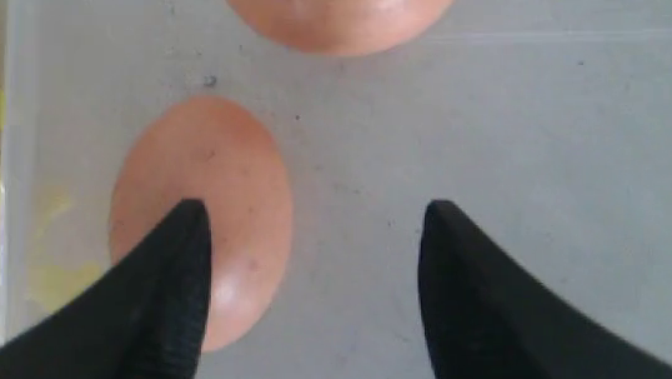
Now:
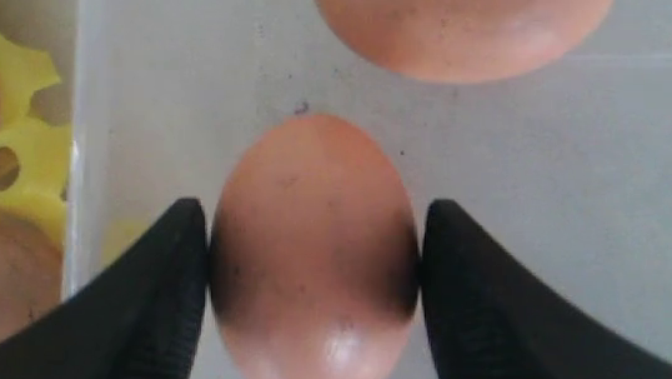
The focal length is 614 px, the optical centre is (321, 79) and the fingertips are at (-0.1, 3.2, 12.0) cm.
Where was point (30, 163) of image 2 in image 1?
out of view
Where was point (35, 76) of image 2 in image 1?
out of view
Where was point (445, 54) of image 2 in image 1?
[329, 32]
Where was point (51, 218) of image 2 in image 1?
out of view
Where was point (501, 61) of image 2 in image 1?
[374, 38]
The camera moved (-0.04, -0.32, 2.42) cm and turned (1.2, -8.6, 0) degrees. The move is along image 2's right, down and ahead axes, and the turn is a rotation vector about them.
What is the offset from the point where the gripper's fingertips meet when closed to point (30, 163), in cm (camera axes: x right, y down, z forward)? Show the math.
Same point in image 1: out of view, so can't triangulate
Depth by eye ≈ 13.4 cm
Right of the camera = (x - centre x) * depth / focal length = (30 - 321) * 13.4 / 614 = -6.4 cm
Down from the camera = (y - centre y) * depth / focal length = (163 - 79) * 13.4 / 614 = 1.8 cm
Offset = (right, down, depth) - fingertips = (-6.4, 1.8, 13.4) - (-0.1, 3.2, 12.0) = (-6.3, -1.4, 1.4) cm
Between the fingers? no
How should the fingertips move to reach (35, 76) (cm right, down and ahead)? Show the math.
Same point in image 1: out of view, so can't triangulate
Depth by eye ≈ 15.5 cm
Right of the camera = (x - centre x) * depth / focal length = (35 - 321) * 15.5 / 614 = -7.2 cm
Down from the camera = (y - centre y) * depth / focal length = (76 - 79) * 15.5 / 614 = -0.1 cm
Offset = (right, down, depth) - fingertips = (-7.2, -0.1, 15.5) - (-0.1, 3.2, 12.0) = (-7.1, -3.3, 3.5) cm
Between the fingers? no
